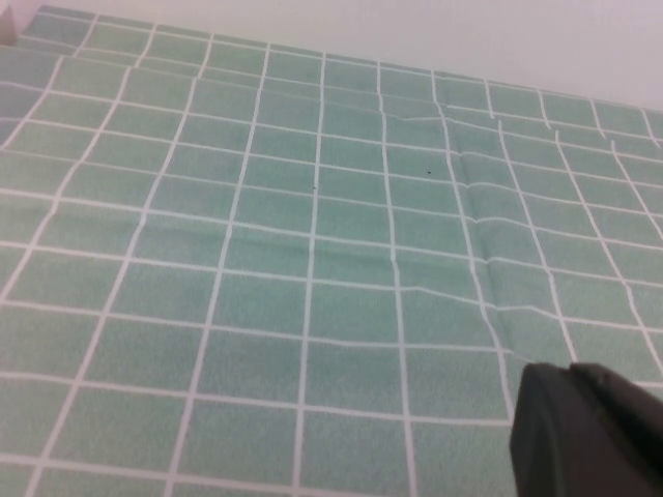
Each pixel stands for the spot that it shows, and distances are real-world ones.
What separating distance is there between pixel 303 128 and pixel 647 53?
367mm

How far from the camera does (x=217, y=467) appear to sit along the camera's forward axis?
279mm

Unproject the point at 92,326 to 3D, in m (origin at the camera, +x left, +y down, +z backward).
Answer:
(0.120, 0.036, -0.326)

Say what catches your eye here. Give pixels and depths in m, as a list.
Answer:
- cloth [466,175]: 0.501 m

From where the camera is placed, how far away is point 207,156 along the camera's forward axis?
46.0 centimetres

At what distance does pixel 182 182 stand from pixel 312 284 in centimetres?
12.5

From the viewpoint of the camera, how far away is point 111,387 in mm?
301

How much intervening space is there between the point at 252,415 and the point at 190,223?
14.8 cm

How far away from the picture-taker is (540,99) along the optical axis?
63.2cm

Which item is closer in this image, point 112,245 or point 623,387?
point 623,387

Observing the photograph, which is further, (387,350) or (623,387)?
(387,350)

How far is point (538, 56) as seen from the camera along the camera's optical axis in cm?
63.1

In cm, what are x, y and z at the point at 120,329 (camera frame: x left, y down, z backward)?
(10.6, 3.8, -32.8)

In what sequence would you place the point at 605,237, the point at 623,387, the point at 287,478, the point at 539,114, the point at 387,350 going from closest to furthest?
the point at 623,387
the point at 287,478
the point at 387,350
the point at 605,237
the point at 539,114

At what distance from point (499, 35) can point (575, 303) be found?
0.327m

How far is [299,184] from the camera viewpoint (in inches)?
17.81

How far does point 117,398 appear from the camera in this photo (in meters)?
0.298

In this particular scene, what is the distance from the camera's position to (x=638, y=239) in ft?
1.563
